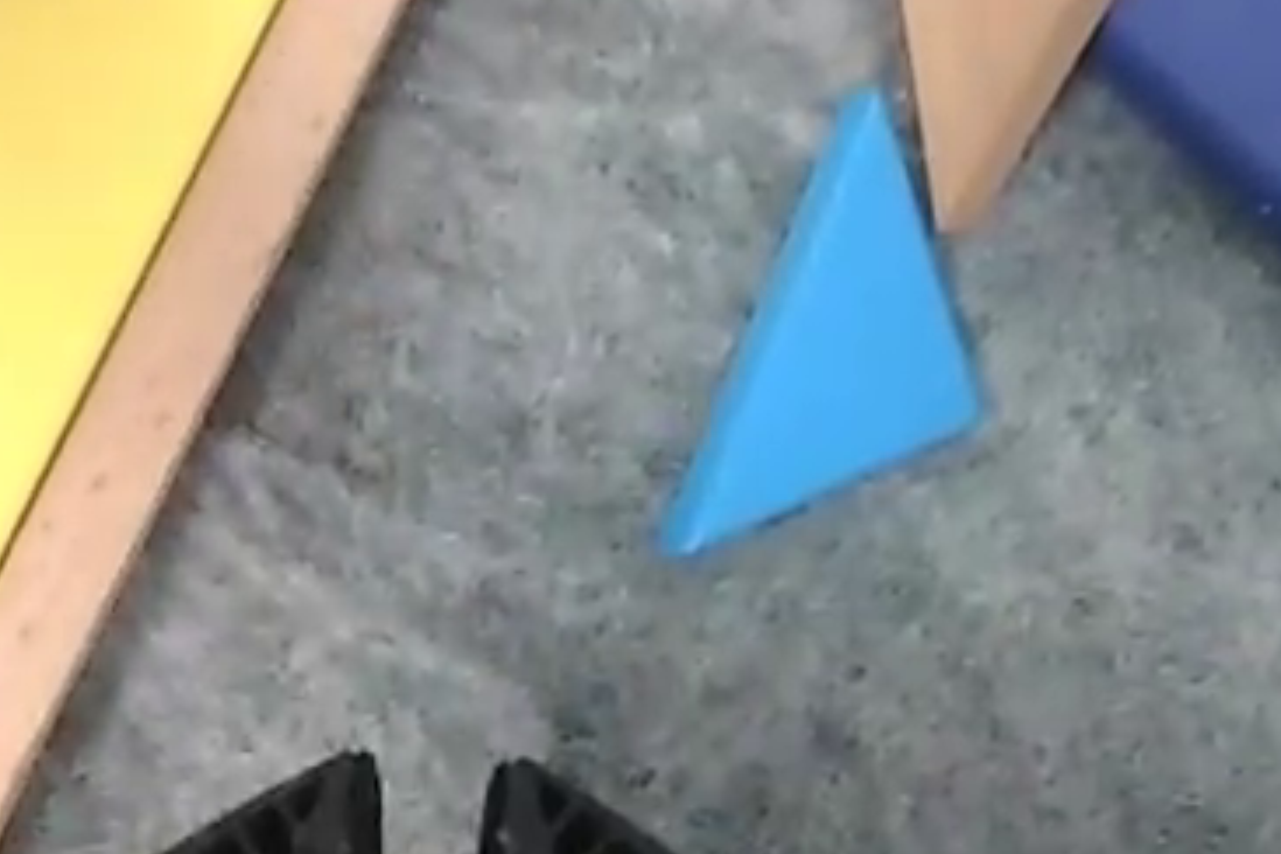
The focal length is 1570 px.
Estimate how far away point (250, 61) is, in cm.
14.8
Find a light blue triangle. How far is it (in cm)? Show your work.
Position in the image: (852, 365)
Edge pixels: (757, 315), (978, 413)
Size in the image = sqrt((978 - 757)**2 + (413 - 315)**2) = 242 px
True size ~ 2.4 cm
Distance = focal length * true size / size in the image = 1570 * 2.4 / 242 = 15.6 cm
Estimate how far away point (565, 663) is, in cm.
16.0
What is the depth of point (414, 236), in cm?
15.9
